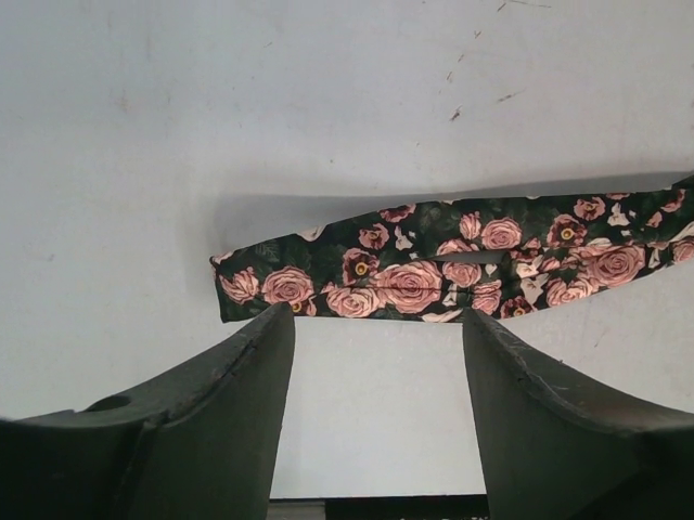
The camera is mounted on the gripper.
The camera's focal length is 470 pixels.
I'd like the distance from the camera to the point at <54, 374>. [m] Somewhere near 0.277 m.
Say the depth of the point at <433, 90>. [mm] Close to 255 mm.
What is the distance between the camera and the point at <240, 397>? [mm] I'd say 94 mm.
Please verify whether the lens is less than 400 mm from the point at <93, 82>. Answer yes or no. yes
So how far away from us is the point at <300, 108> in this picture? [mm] Roughly 253 mm.
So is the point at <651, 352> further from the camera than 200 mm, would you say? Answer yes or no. yes
